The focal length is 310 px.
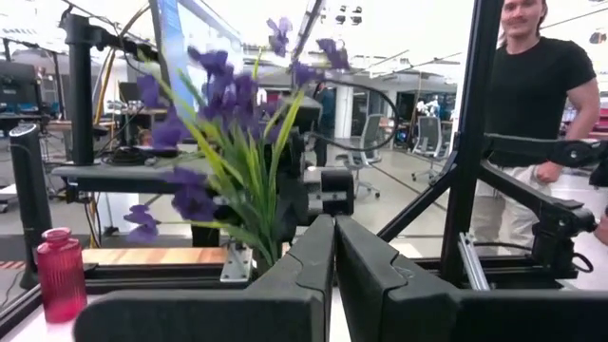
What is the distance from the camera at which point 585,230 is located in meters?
0.592

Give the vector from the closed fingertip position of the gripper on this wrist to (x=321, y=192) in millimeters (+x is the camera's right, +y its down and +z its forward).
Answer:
(9, 4, 277)

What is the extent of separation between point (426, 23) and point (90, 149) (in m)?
4.920

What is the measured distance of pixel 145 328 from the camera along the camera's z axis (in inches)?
1.39

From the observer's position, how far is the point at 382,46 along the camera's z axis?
4.704 meters

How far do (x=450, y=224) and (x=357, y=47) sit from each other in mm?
4592

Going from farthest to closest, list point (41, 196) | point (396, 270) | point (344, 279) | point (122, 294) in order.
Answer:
point (41, 196) → point (344, 279) → point (396, 270) → point (122, 294)

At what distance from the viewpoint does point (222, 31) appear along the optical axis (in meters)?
1.137

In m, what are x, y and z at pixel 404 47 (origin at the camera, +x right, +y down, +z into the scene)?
(1.504, -1.956, 4.720)

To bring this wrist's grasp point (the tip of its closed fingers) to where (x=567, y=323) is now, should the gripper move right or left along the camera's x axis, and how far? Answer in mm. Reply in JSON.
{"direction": "right", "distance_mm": 20}

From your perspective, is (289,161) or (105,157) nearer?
(289,161)

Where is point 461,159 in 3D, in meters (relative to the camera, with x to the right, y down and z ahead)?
(0.277, -0.026, 0.549)

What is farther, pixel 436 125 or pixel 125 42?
pixel 436 125

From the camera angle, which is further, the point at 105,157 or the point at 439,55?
the point at 439,55

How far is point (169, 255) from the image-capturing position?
25.29 inches

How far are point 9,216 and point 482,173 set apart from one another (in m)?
3.958

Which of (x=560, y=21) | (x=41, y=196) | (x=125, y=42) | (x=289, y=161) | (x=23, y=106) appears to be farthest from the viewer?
(x=560, y=21)

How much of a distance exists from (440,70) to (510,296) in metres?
5.527

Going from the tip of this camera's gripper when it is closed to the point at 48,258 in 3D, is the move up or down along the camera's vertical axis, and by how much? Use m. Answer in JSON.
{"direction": "down", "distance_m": 0.100}

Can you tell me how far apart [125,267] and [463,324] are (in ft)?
2.186

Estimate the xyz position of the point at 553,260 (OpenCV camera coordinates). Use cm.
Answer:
(50.6, 17.9, 62.4)

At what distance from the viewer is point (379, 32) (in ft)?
15.155

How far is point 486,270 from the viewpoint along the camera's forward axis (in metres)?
0.615

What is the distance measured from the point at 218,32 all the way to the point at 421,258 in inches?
39.13

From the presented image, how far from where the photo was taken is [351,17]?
4.490m

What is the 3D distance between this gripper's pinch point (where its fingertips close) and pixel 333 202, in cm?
28.3

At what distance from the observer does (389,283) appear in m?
0.060
